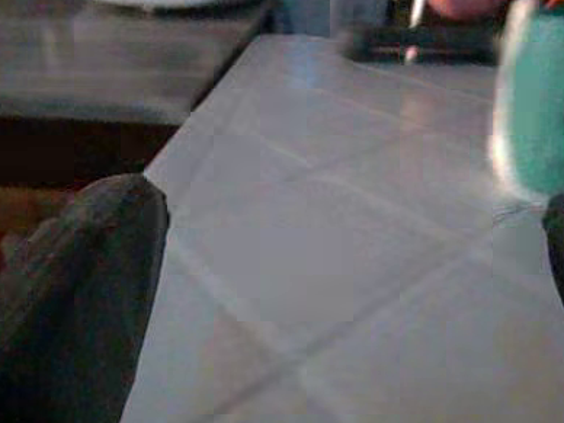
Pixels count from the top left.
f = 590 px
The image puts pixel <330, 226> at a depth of 27.9cm.
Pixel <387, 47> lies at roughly 62.6cm from the camera.
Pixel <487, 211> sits 29.7cm from the camera.
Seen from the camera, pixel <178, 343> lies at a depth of 19.8cm.
